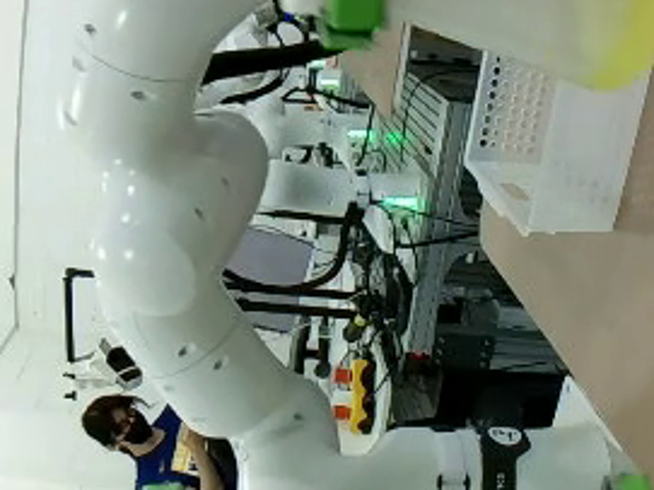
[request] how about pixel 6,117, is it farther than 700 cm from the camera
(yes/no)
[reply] No
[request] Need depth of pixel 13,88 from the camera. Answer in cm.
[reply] It's roughly 418.5 cm from the lens.
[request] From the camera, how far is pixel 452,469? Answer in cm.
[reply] Pixel 452,469 sits about 86.5 cm away.
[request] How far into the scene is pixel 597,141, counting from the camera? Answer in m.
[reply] Around 0.627 m.
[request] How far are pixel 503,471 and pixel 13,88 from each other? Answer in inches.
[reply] Best guess: 153.6 in.
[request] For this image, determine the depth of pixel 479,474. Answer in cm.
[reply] That's 86.3 cm.
